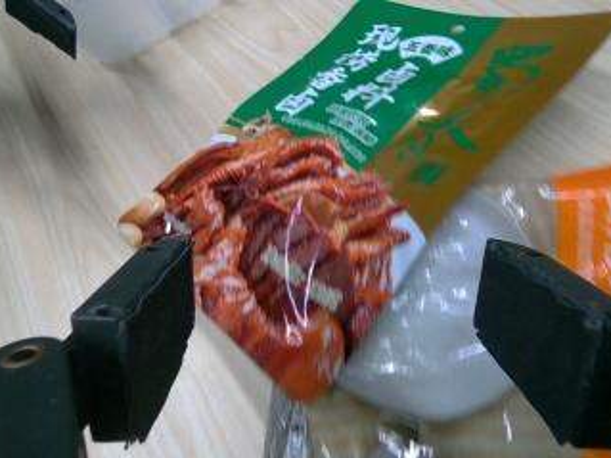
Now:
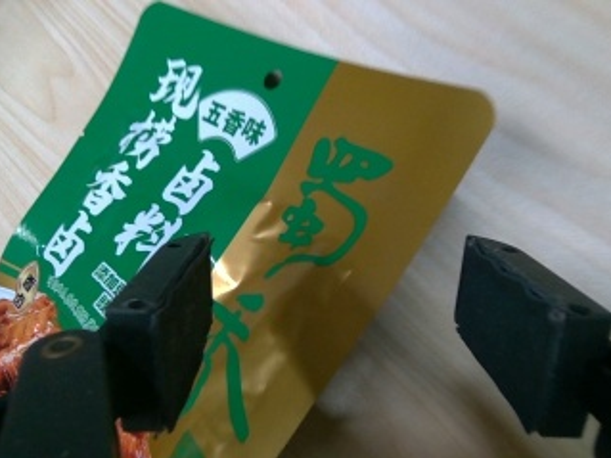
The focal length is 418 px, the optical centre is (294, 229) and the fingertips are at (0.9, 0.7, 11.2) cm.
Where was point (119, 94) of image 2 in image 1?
[332, 41]
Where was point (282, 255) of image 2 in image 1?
[476, 95]
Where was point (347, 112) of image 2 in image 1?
[516, 35]
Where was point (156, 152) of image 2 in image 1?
[365, 64]
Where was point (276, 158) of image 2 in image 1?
[464, 60]
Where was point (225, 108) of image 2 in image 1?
[420, 43]
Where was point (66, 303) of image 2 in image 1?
[302, 125]
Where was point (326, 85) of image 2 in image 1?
[498, 28]
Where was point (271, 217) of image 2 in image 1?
[464, 83]
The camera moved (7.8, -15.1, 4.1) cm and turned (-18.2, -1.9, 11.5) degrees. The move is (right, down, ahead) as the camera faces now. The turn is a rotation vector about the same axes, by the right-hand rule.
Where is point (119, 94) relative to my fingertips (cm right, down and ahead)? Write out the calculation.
Match in image 1: (332, 41)
Lens distortion: small
With the camera's turn undone = (332, 41) rotated by (18.2, 1.9, -11.5) degrees = (294, -160)
Shift in y = -160 - 94 = -254 px
Pixels from centre = -160 - 229 = -389 px
Depth = (focal length * move down - pixels from centre * move ahead) / shift = (418 * (-15.1) - (-389) * 4.1) / (-254) = (-6311.8 - (-1594.9)) / (-254) = -4716.9 / (-254) = 18.6 cm
Right of the camera = (x - centre x) * depth / focal length = (119 - 294) * 18.6 / 418 = -7.8 cm
Down from the camera = (y - centre y) * depth / focal length = (94 - 229) * 18.6 / 418 = -6.0 cm
From the fingertips = (right, down, depth) - fingertips = (-7.8, -6.0, 18.6) - (0.9, 0.7, 11.2) = (-8.7, -6.7, 7.4) cm
If I closed now, would that point be between the fingertips? no
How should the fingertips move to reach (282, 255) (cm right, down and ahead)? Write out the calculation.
Match in image 1: (476, 95)
Lens distortion: small
With the camera's turn undone = (476, 95) rotated by (18.2, 1.9, -11.5) degrees = (478, -124)
Shift in y = -124 - 255 = -379 px
Pixels from centre = -124 - 229 = -353 px
Depth = (focal length * move down - pixels from centre * move ahead) / shift = (418 * (-15.1) - (-353) * 4.1) / (-379) = (-6311.8 - (-1447.3)) / (-379) = -4864.5 / (-379) = 12.8 cm
Right of the camera = (x - centre x) * depth / focal length = (282 - 294) * 12.8 / 418 = -0.4 cm
Down from the camera = (y - centre y) * depth / focal length = (255 - 229) * 12.8 / 418 = 0.8 cm
From the fingertips = (right, down, depth) - fingertips = (-0.4, 0.8, 12.8) - (0.9, 0.7, 11.2) = (-1.3, 0.1, 1.6) cm
If I closed now, would that point be between the fingertips? maybe
